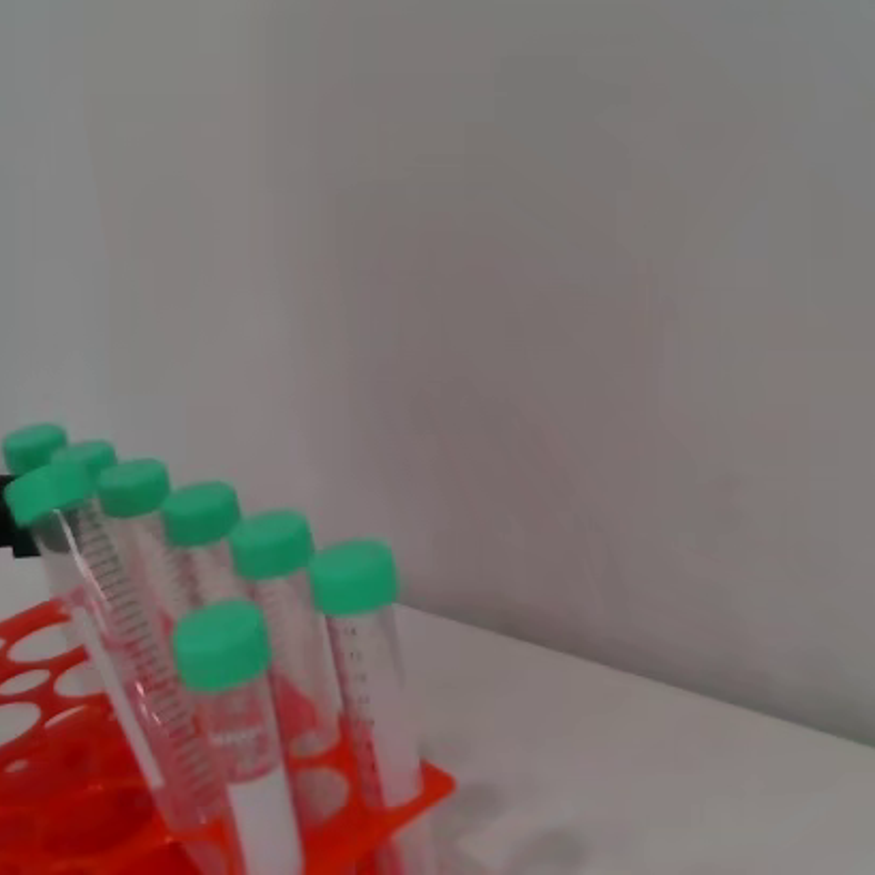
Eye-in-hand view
Grasp planning: width of the green cap at 221,645?
=> It measures about 23 millimeters.
Is the green cap at 221,645 or is the test tube rack at 11,779 the farther one from the camera?
=> The test tube rack is deeper.
If you stretched a string from the test tube rack at 11,779 straight to the green cap at 221,645, how long would it be?
=> Close to 173 millimeters.
